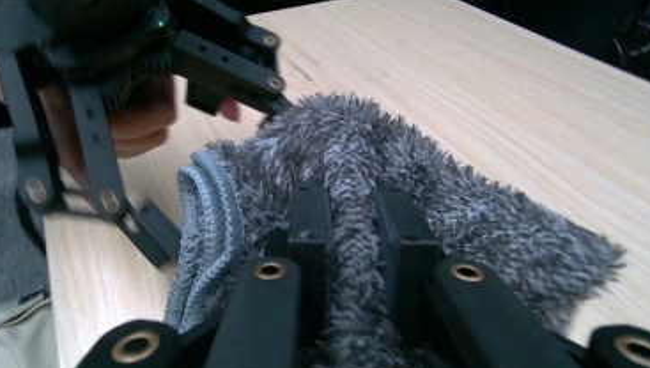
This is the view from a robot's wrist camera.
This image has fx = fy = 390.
Which lies at the greater depth: the point at column 158, row 245 or the fluffy grey cloth located at column 502, row 216?
Answer:
the point at column 158, row 245
Of the two, the point at column 11, row 43 and the point at column 629, row 23, which is closest to the camera?
Answer:
the point at column 11, row 43
i need the depth for the point at column 94, row 283
Answer:
22.7 centimeters
Please compare the point at column 140, row 305 and the point at column 532, row 262 and say which is nearer to the camera.
Answer:
the point at column 532, row 262
Looking at this photo, what's the depth of the point at column 443, row 92?
Answer:
41.1 centimeters
Determine the distance from the point at column 532, row 262 to the fluffy grey cloth located at column 502, row 216.
Answer:
1.2 centimeters
Please estimate how far the point at column 11, row 43 lies from the point at column 94, row 283.
Answer:
15.1 centimeters
